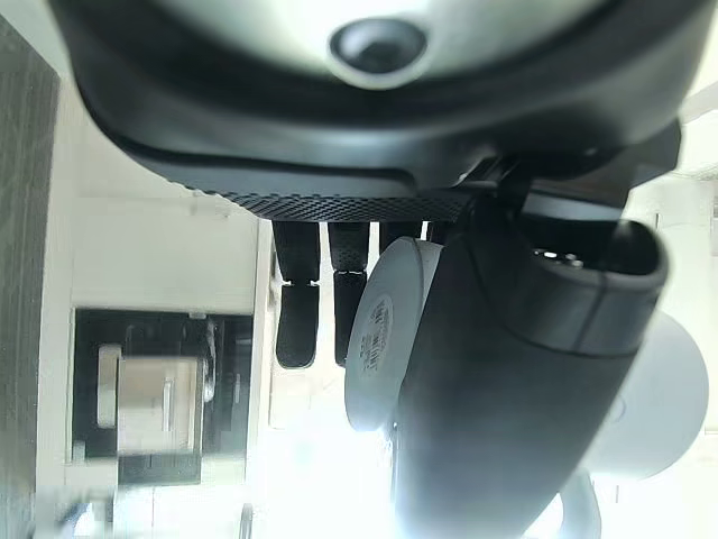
Query: Could you work out the distance between the spot at (653, 422) and the spot at (534, 402) (cm)? No need to be exact.
Result: 6 cm.
Query: How far is the spot at (563, 401) from where the picture was taken (cm)? No need to be exact.
Result: 6 cm.
Query: From the viewpoint of this shot, is the spot at (371, 312) under 30 cm away? True or false?
Result: True.
Query: the spot at (653, 422) vs the spot at (486, 347), which is further away
Result: The spot at (653, 422).
Query: What is the distance between the camera and the spot at (534, 402) (cm)? No need to be exact.
Result: 6 cm.
Query: Compute the norm of the vector from the spot at (182, 88) to the spot at (486, 347). Use cm. No need to be exact.
Result: 6 cm.
Query: Find the distance between the spot at (508, 98) and the camera. Use cm. No need to be exact.
Result: 5 cm.
Query: How far is the spot at (508, 98) away from the spot at (371, 312) (cm)? No need to be exact.
Result: 9 cm.
